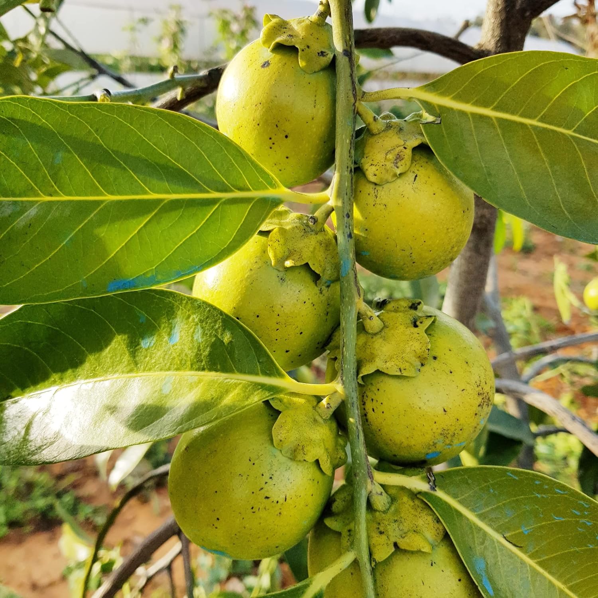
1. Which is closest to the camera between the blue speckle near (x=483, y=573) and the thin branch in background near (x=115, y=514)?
the blue speckle
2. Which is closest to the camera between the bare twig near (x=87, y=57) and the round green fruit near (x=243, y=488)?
the round green fruit
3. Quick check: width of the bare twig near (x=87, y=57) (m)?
approx. 0.005 meters
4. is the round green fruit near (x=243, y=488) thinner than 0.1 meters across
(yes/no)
yes
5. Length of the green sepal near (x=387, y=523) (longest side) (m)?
approx. 0.041 meters
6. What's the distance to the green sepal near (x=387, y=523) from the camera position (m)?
approx. 0.279 meters
